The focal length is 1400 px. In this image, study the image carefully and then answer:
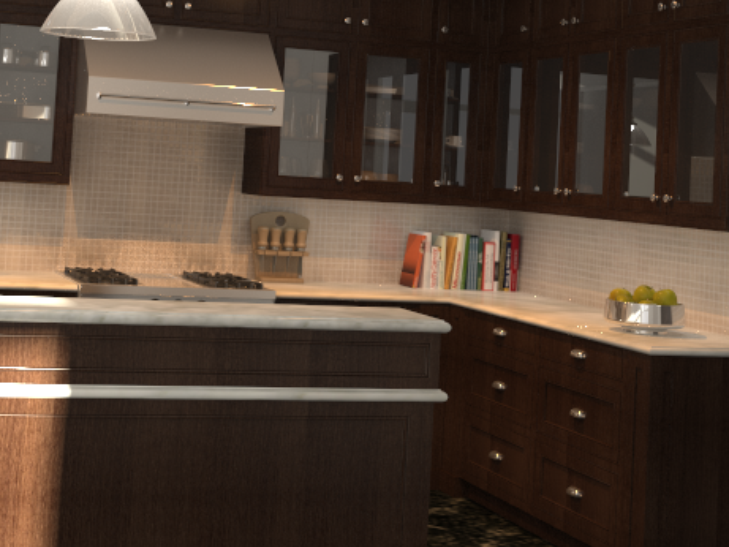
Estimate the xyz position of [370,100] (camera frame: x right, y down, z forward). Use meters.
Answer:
(0.03, -0.86, 6.95)

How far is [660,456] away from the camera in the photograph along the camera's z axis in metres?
5.35

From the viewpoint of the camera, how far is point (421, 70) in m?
7.04

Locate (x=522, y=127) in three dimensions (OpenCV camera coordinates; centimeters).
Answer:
(77, -71, 686)

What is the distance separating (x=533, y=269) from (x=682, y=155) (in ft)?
5.90

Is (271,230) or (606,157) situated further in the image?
(271,230)

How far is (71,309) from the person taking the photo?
3.49m

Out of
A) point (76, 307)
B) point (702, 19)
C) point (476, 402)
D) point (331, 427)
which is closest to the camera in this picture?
point (76, 307)

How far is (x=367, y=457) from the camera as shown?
3812 mm

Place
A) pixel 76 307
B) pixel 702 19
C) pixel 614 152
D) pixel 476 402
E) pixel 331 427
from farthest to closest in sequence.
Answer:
1. pixel 476 402
2. pixel 614 152
3. pixel 702 19
4. pixel 331 427
5. pixel 76 307

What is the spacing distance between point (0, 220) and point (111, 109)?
90 centimetres

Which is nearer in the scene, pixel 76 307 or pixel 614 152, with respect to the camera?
pixel 76 307

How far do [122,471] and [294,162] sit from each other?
11.3 feet

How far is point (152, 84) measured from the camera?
20.4 ft

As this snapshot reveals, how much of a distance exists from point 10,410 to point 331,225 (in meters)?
3.92

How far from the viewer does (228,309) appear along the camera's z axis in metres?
3.75

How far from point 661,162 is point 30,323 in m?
3.16

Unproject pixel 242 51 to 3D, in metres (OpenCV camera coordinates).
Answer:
(-0.58, -1.05, 6.57)

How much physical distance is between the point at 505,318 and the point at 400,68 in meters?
1.44

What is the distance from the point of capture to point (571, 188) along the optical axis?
6433mm

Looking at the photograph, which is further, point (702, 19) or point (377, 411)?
point (702, 19)

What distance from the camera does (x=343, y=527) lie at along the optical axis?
380cm

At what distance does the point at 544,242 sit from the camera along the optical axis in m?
7.26
